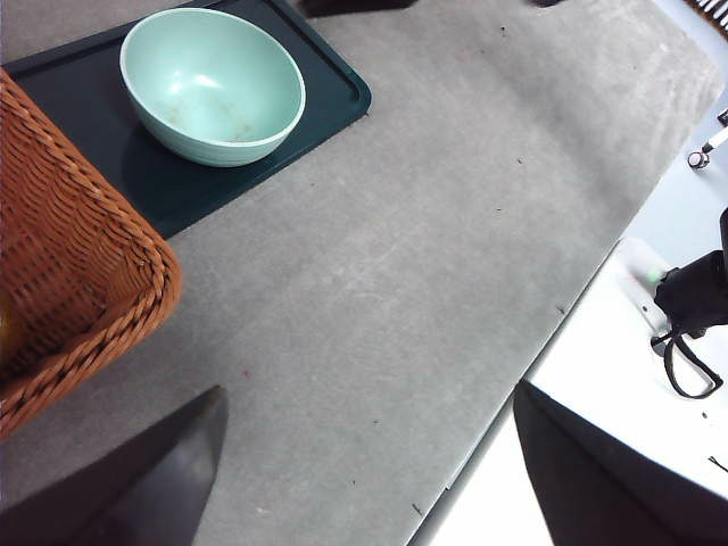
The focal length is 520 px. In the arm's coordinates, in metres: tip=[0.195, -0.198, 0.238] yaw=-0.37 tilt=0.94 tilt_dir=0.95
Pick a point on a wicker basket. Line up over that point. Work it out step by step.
Wicker basket: pixel (92, 279)
Going straight down, the gripper lands at: (256, 511)
Offset right in the image: about -0.111 m
Offset up in the image: about 0.119 m
Image right, in the arm's axes = (cos(yaw), sin(yaw)) = (cos(-0.37), sin(-0.37)) = (0.932, -0.362)
Image up, in the arm's axes = (-sin(yaw), cos(yaw)) = (0.362, 0.932)
Move = offset right * image right + offset up * image up = -0.111 * (0.932, -0.362) + 0.119 * (0.362, 0.932) = (-0.060, 0.151) m
Target = tip + move = (0.195, -0.198) + (-0.060, 0.151) = (0.135, -0.047) m
Distance to move = sqrt((-0.060)^2 + 0.151^2) = 0.162 m
Lined up before the move (within 0.02 m)? 0.162 >= 0.02, so no
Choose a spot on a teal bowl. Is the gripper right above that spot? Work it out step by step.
Teal bowl: pixel (216, 88)
Going straight down, the gripper lands at: (256, 511)
Offset right in the image: about -0.067 m
Offset up in the image: about 0.301 m
Image right, in the arm's axes = (cos(yaw), sin(yaw)) = (cos(-0.37), sin(-0.37)) = (0.932, -0.362)
Image up, in the arm's axes = (-sin(yaw), cos(yaw)) = (0.362, 0.932)
Move = offset right * image right + offset up * image up = -0.067 * (0.932, -0.362) + 0.301 * (0.362, 0.932) = (0.047, 0.305) m
Target = tip + move = (0.195, -0.198) + (0.047, 0.305) = (0.242, 0.107) m
Distance to move = sqrt(0.047^2 + 0.305^2) = 0.309 m
Lined up (within 0.02 m)? 0.309 >= 0.02, so no
